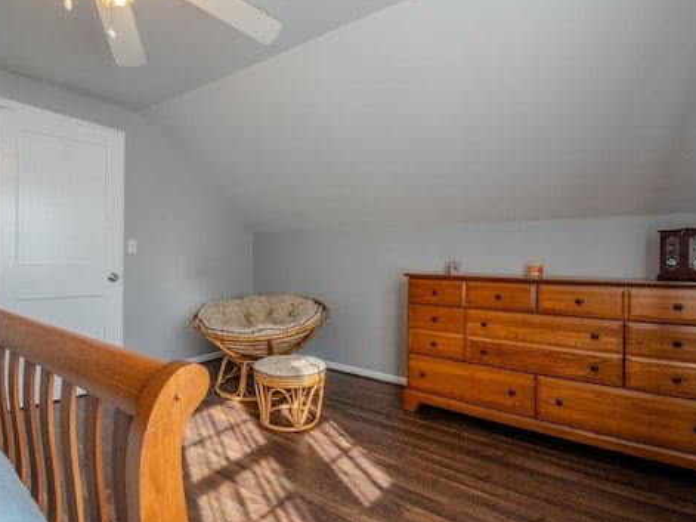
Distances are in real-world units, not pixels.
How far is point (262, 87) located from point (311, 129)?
42cm

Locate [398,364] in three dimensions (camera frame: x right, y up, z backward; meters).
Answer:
(0.39, -0.85, -3.41)

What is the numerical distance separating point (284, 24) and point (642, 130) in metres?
1.89

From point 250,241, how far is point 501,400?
9.44ft

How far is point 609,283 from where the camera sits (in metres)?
2.22

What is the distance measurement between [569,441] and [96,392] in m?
2.60

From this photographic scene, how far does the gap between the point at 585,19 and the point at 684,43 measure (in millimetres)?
402

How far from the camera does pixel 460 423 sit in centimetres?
268

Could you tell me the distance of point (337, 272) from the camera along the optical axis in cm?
378

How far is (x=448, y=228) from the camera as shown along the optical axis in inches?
129

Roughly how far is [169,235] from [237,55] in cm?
173

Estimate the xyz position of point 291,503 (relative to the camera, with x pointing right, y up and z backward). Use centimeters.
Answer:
(-24, -103, -172)

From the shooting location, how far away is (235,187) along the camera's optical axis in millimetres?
3782

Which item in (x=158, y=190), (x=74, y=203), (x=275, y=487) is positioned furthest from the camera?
(x=158, y=190)

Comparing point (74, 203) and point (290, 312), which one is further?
point (290, 312)

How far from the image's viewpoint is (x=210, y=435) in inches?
91.1

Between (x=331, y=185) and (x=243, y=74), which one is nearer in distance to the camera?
(x=243, y=74)

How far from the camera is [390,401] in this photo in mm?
3013

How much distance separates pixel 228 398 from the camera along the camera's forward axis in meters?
2.93

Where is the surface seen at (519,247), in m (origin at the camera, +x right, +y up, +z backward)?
(1.19, 0.09, -3.02)

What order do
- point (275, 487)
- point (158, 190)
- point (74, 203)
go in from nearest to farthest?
point (275, 487) < point (74, 203) < point (158, 190)

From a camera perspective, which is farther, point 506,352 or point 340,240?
point 340,240

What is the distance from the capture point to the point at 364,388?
3295 mm
